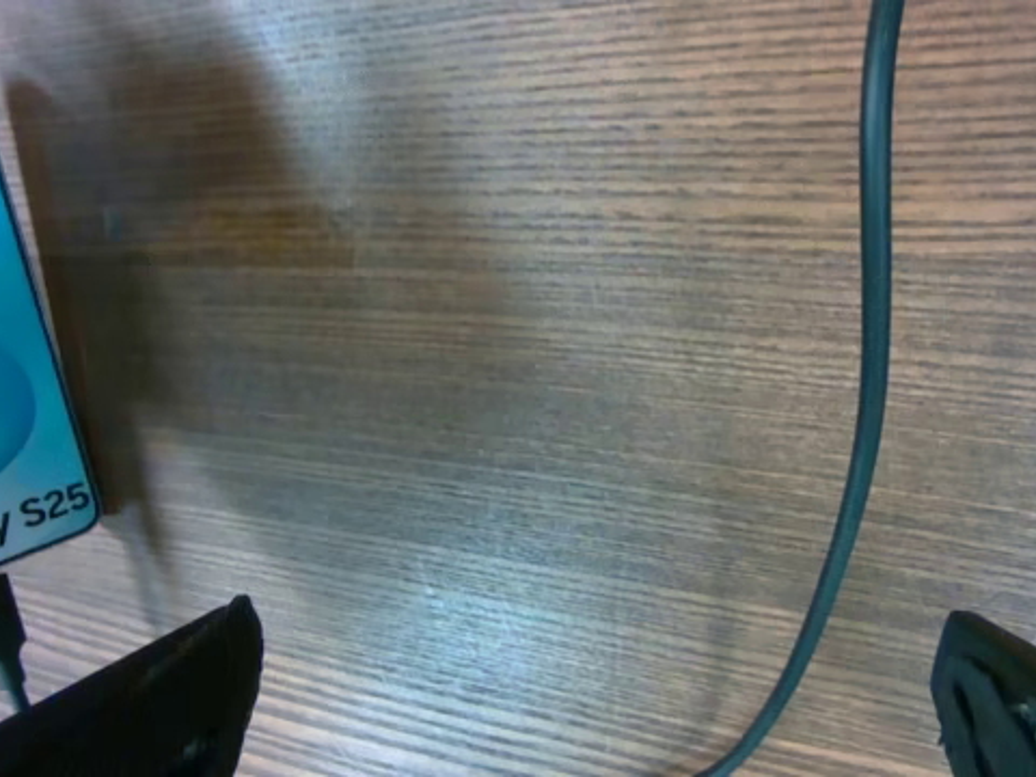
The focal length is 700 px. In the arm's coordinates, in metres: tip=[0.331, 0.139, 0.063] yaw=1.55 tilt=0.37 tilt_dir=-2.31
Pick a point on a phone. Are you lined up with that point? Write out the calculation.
Phone: pixel (7, 499)
Spot straight below the gripper: (689, 478)
Gap right in the picture ≈ -0.192 m
Gap up in the picture ≈ -0.018 m
Picture right, in the arm's axes = (cos(yaw), sin(yaw)) = (cos(1.55), sin(1.55)) = (0.021, 1.000)
Picture up, in the arm's axes = (-sin(yaw), cos(yaw)) = (-1.000, 0.021)
Move = gap right × picture right + gap up × picture up = -0.192 × (0.021, 1.000) + (-0.018) × (-1.000, 0.021) = (0.014, -0.192) m
Target = tip + move = (0.331, 0.139) + (0.014, -0.192) = (0.345, -0.053) m
Length of the move = √(0.014² + (-0.192)²) = 0.193 m
Lined up (within 0.02 m)? 0.193 ≥ 0.02, so no
